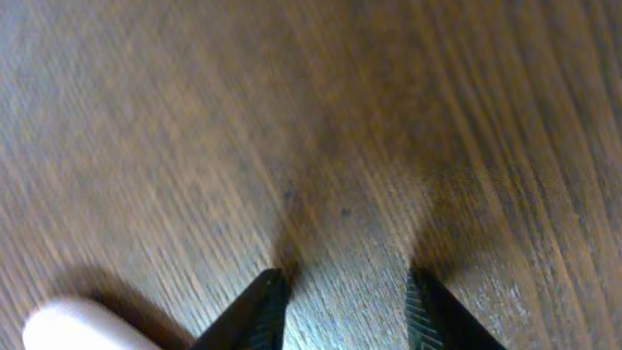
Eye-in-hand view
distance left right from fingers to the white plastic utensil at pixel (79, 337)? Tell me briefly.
About 0.065 metres to the left.
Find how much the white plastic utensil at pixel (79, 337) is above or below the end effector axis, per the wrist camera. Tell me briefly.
Moving 0.014 metres down aligns it.
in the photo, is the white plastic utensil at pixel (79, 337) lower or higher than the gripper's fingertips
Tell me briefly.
In the photo, the white plastic utensil at pixel (79, 337) appears lower than the gripper's fingertips.
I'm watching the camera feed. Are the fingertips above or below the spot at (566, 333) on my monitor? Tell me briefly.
The fingertips appear above the spot at (566, 333) in the image.
